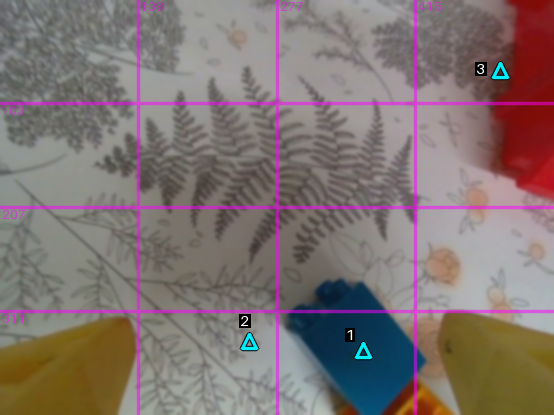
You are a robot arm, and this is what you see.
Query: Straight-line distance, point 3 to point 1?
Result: 19.6 centimetres
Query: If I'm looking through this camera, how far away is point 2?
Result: 14.6 centimetres
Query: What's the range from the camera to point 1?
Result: 12.2 centimetres
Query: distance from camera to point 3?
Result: 20.9 centimetres
